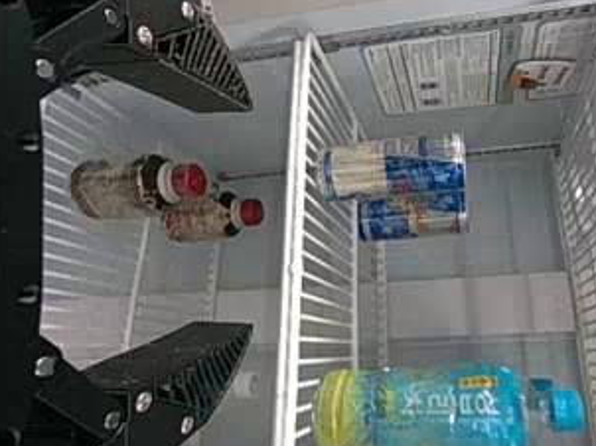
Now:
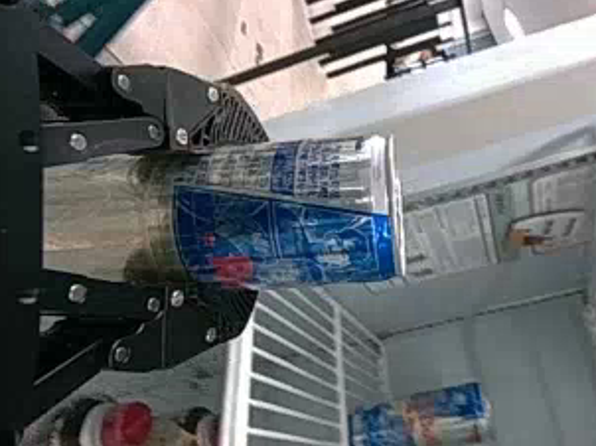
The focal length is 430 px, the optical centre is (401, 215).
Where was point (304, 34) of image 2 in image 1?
out of view
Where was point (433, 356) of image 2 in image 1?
hidden
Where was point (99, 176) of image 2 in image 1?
out of view
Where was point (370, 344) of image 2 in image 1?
hidden
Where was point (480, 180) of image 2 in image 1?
[500, 14]
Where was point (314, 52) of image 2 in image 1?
out of view
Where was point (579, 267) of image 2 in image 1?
[559, 120]
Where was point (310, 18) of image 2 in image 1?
out of view
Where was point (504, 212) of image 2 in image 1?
[511, 52]
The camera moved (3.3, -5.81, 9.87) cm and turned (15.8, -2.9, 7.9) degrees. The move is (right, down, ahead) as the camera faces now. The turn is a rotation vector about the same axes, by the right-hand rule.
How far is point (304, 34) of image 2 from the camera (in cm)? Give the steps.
Match in image 1: out of view, so can't triangulate
Depth ≈ 271.0 cm
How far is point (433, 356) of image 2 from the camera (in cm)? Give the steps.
Match in image 1: hidden, so can't triangulate
Depth ≈ 58.4 cm
